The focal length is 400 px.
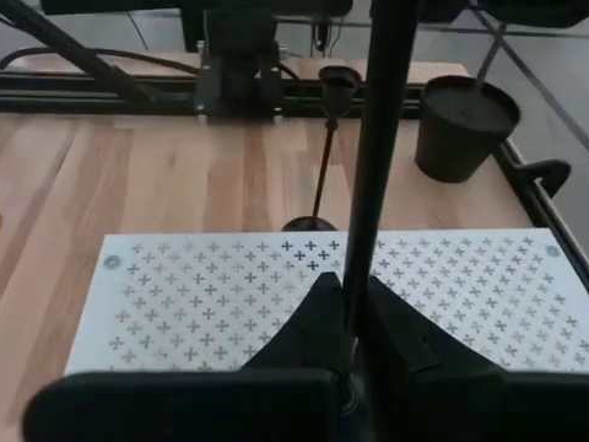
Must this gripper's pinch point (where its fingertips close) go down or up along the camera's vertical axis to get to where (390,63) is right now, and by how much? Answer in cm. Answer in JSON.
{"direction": "up", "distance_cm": 4.3}

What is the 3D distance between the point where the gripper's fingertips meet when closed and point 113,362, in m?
0.16

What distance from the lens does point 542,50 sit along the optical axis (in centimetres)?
278.0

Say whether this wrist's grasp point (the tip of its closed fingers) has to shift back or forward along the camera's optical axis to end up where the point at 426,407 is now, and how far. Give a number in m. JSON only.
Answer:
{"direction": "back", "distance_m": 0.057}

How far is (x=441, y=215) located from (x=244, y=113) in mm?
308

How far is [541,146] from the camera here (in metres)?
2.04

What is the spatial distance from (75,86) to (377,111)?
63.6cm

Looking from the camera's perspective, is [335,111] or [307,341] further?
[335,111]

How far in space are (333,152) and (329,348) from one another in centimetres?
50.1

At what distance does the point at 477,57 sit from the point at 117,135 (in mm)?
2760

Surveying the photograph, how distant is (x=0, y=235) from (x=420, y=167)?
50.0 centimetres

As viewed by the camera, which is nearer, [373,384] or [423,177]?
[373,384]

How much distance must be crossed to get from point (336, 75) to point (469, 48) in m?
2.92

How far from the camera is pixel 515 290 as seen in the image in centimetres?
25.5

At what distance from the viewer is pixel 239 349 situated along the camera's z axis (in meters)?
0.22

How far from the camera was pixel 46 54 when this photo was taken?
0.65 meters

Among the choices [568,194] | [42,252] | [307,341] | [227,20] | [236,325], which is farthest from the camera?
[568,194]

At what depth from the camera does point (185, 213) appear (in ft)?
1.52

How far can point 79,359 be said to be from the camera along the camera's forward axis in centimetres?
21.2

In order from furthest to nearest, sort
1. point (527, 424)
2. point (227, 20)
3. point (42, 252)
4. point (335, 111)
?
point (227, 20)
point (42, 252)
point (335, 111)
point (527, 424)

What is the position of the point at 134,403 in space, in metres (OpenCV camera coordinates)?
(-0.014, 0.016, 0.035)

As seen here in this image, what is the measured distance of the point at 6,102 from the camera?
0.56 metres

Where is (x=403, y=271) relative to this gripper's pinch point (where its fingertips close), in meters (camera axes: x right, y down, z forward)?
(0.056, 0.014, 0.151)

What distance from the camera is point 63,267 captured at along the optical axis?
0.41 metres

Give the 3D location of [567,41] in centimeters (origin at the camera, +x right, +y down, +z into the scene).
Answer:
(207.8, -136.9, 293.5)

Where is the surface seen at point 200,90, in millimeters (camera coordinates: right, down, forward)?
(-134, -187, 579)

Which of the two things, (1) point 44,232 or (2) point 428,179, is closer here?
(1) point 44,232
